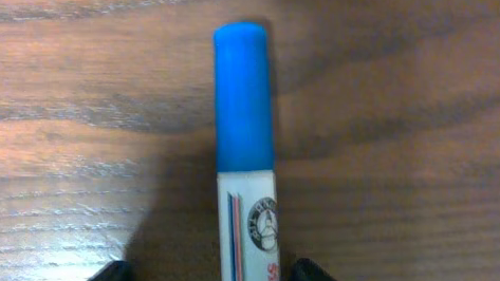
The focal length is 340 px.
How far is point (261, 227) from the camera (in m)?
0.084
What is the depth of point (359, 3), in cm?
10.2
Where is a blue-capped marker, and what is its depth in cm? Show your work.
Position in the image: (245, 157)
Edges: (218, 188), (274, 186)
Apparent size = sqrt((274 - 218)^2 + (188 - 186)^2) = 56 px
True size ≈ 1.4 cm
Distance = focal length * true size / apparent size = 340 * 1.4 / 56 = 8.5 cm
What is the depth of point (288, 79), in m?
0.101
